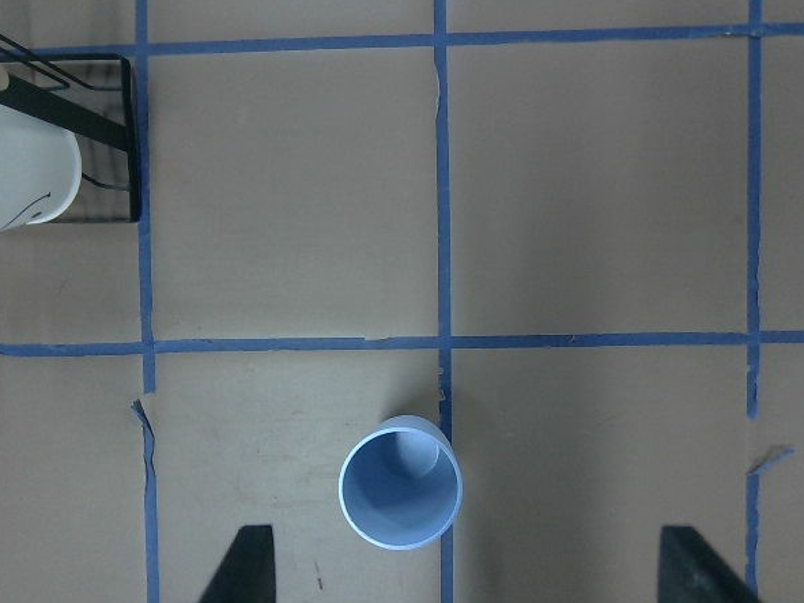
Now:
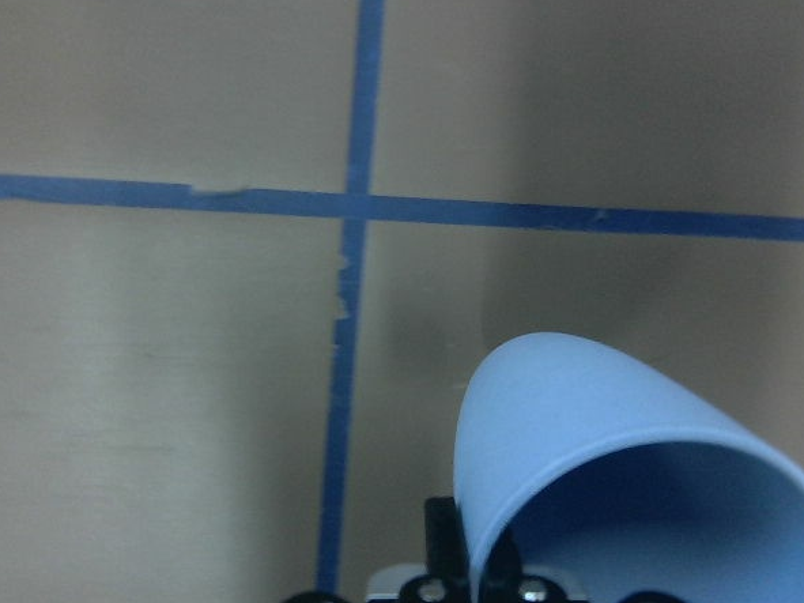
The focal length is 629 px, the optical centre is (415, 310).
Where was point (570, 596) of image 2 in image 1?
on the gripper
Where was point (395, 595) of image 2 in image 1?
on the gripper
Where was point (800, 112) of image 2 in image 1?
out of view
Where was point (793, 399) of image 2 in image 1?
out of view
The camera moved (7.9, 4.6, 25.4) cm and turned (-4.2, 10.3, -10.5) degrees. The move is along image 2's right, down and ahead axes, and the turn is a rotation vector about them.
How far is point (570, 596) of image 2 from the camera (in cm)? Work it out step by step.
Same point in image 1: it moves with the camera, so can't triangulate
Depth by eye ~ 11.5 cm
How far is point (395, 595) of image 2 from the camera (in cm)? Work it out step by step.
Same point in image 1: it moves with the camera, so can't triangulate
Depth by eye ~ 11.5 cm
